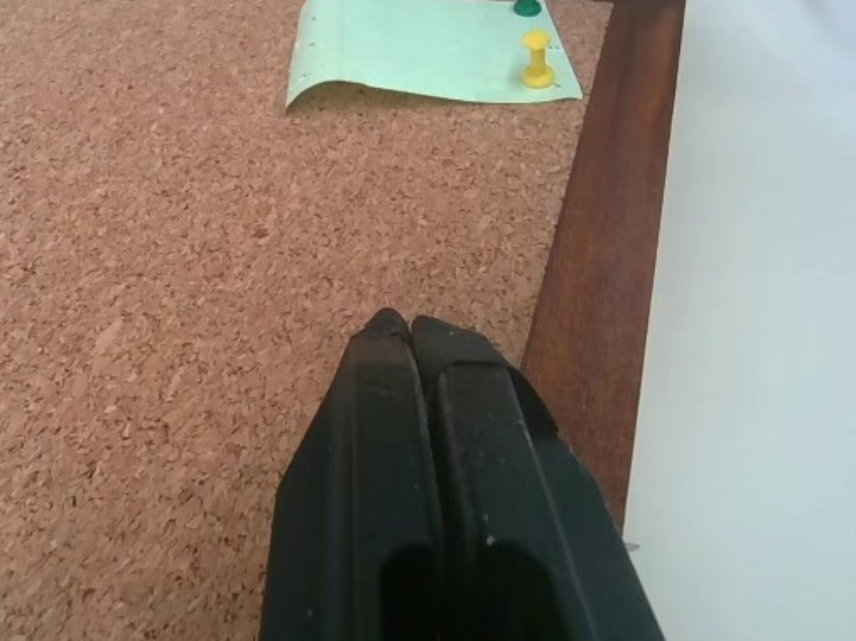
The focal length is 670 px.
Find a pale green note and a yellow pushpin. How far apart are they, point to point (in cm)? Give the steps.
Pale green note: pixel (456, 49), depth ≈ 17.0 cm
Yellow pushpin: pixel (539, 76), depth ≈ 15.7 cm
Difference across the image ≈ 2.1 cm
Depth difference = 17.0 - 15.7 = 1.3 cm
Total distance = √(difference across the image² + depth difference²) = √(2.1² + 1.3²) = 2.5 cm
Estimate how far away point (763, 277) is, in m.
0.130
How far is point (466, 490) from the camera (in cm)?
6.1
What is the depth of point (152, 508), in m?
0.095
